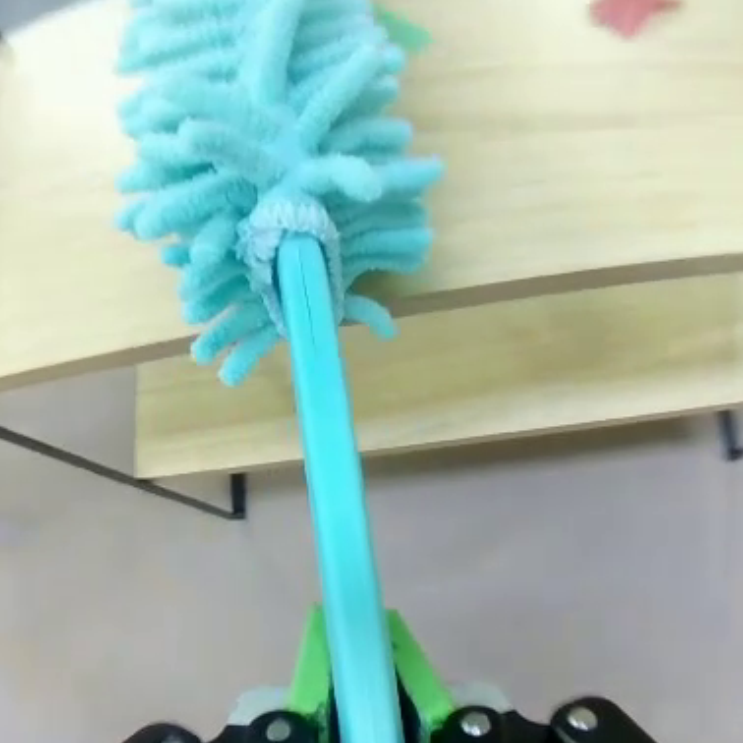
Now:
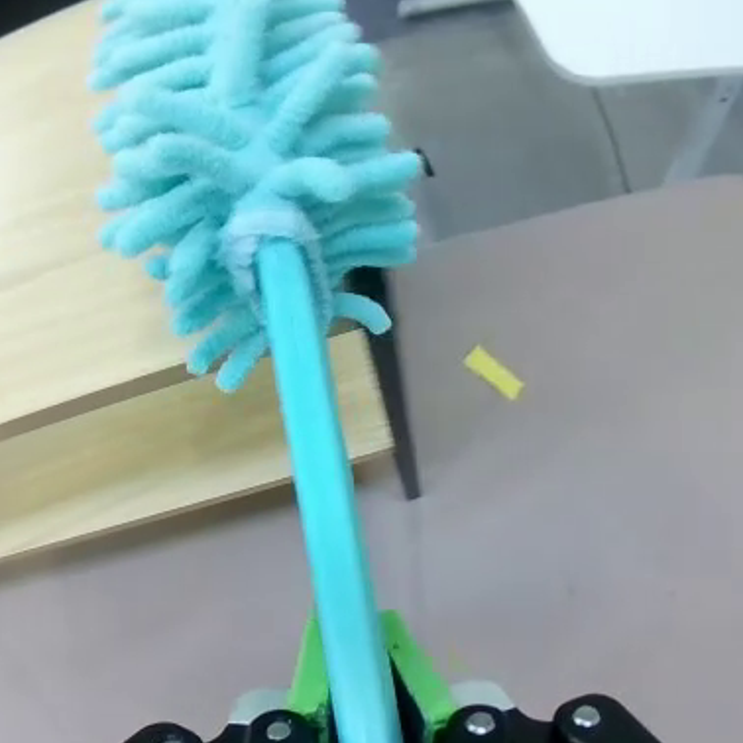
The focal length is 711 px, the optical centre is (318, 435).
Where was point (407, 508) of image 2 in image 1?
[726, 467]
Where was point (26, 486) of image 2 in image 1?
[404, 372]
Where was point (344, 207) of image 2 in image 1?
moved
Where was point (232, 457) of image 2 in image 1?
[646, 375]
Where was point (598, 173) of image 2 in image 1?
out of view
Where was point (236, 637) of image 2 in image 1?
[542, 575]
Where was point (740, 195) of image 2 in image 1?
out of view
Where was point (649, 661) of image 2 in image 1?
out of view
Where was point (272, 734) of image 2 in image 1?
on the gripper
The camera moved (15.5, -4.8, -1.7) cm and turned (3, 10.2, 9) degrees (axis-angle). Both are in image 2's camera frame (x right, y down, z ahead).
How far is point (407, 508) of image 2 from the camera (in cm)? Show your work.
In image 1: (726, 467)
Lens distortion: too large to triangulate
Depth by eye ~ 54.0 cm
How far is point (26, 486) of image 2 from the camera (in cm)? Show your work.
In image 1: (404, 372)
Lens distortion: too large to triangulate
Depth by eye ~ 41.7 cm
